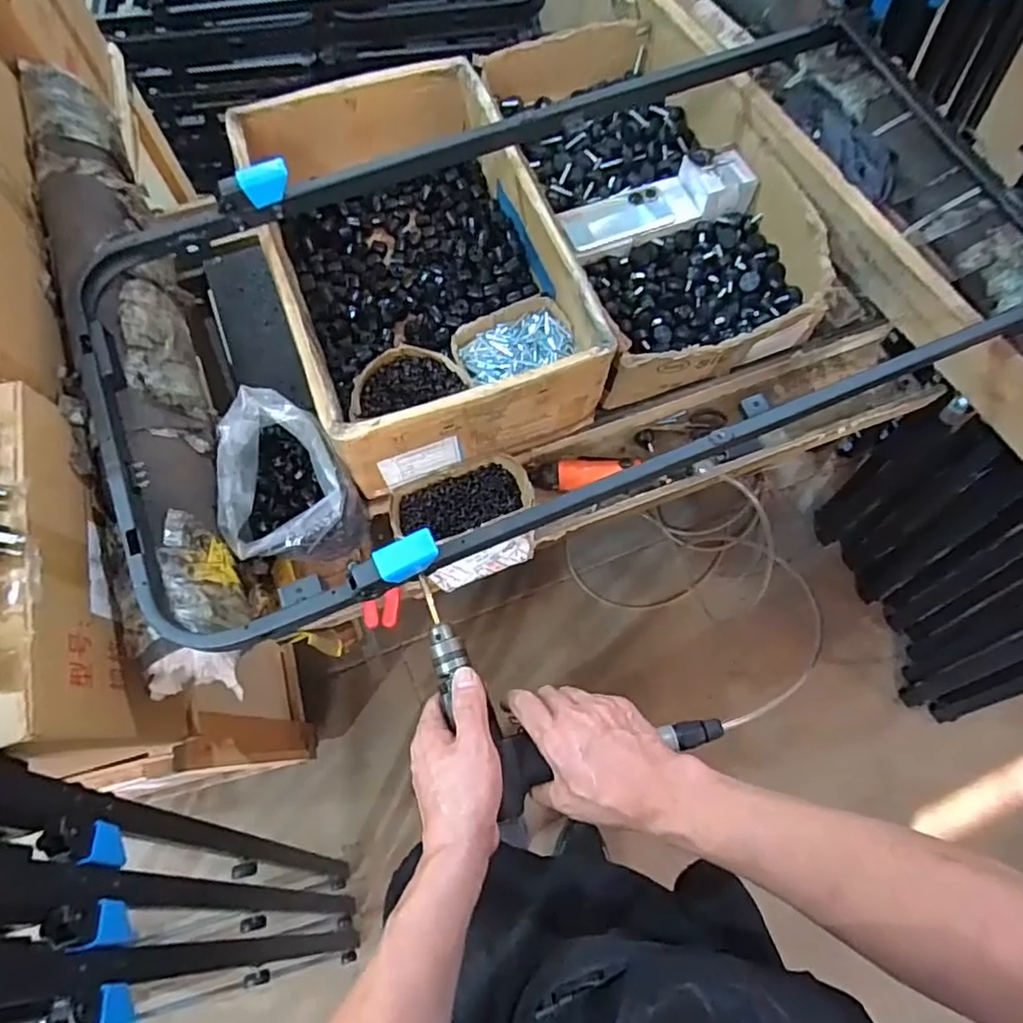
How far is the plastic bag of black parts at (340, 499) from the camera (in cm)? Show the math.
Opposite edges: (269, 388), (269, 557)
Real span ≈ 20.6 cm
Apparent span = 557 - 388 = 169 px
Focal length ≈ 620 px
Depth = focal length · real span / apparent span = 620 · 20.6 / 169 = 75.6 cm
